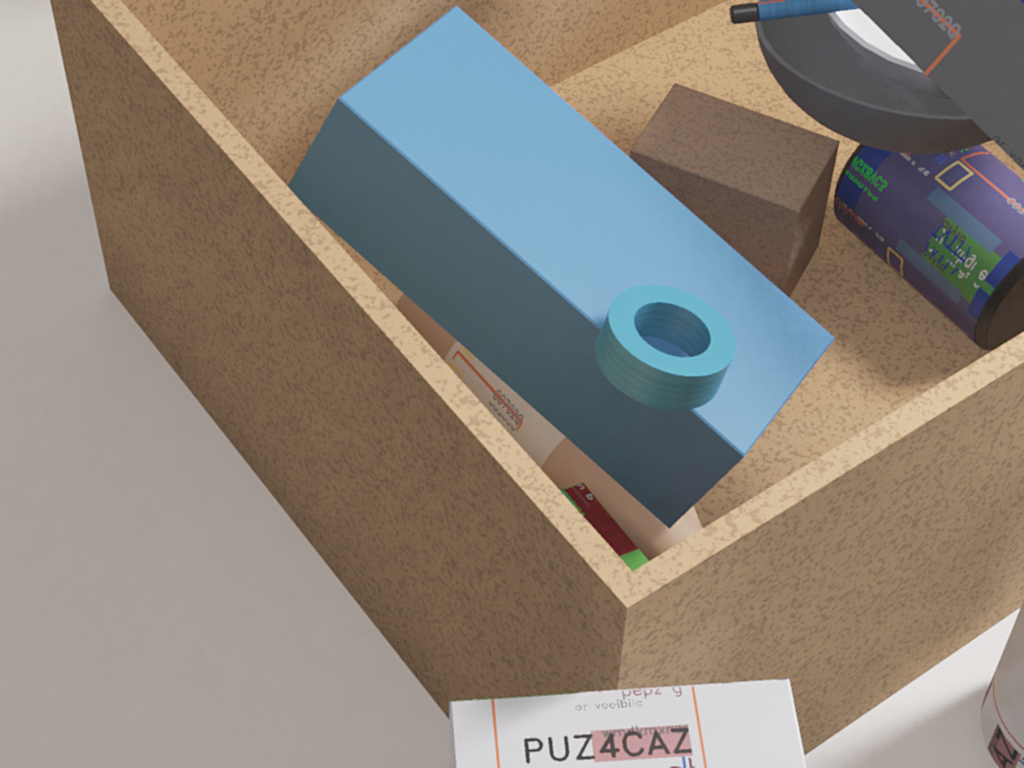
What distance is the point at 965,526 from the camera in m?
0.781

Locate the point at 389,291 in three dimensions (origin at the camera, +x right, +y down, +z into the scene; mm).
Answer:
(-61, -46, 1005)

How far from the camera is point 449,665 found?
2.696 ft

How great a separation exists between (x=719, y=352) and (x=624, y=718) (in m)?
0.185

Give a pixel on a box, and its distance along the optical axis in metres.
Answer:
[743, 177], 0.953 metres

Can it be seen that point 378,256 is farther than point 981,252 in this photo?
No

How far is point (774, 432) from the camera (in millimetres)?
954

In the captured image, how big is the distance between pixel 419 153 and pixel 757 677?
25.1 centimetres

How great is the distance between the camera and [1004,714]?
822mm

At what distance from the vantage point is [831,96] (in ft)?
2.985

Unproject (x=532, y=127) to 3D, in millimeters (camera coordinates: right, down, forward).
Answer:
(9, -110, 857)

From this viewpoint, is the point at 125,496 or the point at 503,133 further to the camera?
the point at 125,496

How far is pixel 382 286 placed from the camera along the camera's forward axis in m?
1.007

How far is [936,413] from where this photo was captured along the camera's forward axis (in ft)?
2.255

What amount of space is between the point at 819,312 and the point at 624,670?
0.377 metres

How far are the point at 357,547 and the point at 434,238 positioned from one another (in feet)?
0.446

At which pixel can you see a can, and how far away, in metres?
(944, 231), 0.954 metres

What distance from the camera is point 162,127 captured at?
81.0 cm

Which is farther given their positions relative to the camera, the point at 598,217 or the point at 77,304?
the point at 77,304
